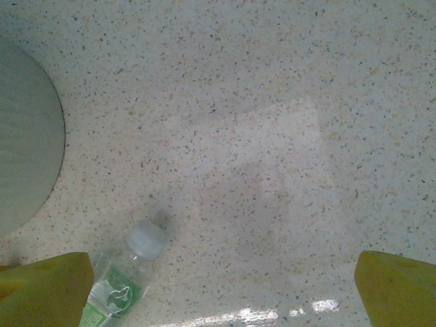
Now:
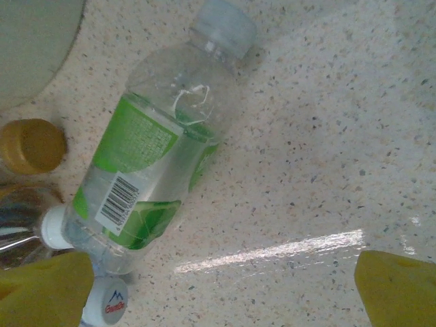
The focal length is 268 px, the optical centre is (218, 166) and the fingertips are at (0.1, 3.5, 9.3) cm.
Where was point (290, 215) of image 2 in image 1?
out of view
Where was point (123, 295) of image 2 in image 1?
out of view
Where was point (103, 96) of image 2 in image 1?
[59, 247]
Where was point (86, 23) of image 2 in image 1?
[54, 195]
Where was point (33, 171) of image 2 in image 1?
out of view
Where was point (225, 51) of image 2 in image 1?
[145, 259]
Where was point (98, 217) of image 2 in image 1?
out of view
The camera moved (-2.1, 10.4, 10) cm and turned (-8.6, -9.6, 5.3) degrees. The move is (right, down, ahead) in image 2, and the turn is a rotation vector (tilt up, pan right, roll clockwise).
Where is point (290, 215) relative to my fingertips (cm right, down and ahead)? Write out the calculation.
Same point in image 1: out of view, so can't triangulate
Estimated depth ≈ 17.7 cm
Right of the camera = (x - centre x) × depth / focal length = (290 - 218) × 17.7 / 268 = 4.8 cm
Down from the camera = (y - centre y) × depth / focal length = (215 - 166) × 17.7 / 268 = 3.2 cm
Offset = (right, down, depth) - fingertips = (4.8, 3.2, 17.7) - (0.1, 3.5, 9.3) = (4.7, -0.3, 8.4) cm
Between the fingers? no
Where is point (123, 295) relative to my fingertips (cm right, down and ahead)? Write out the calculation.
Same point in image 1: out of view, so can't triangulate
Estimated depth ≈ 20.0 cm
Right of the camera ≈ -7.2 cm
Down from the camera ≈ 9.8 cm
Offset = (right, down, depth) - fingertips = (-7.2, 9.8, 20.0) - (0.1, 3.5, 9.3) = (-7.3, 6.3, 10.7) cm
Between the fingers? no
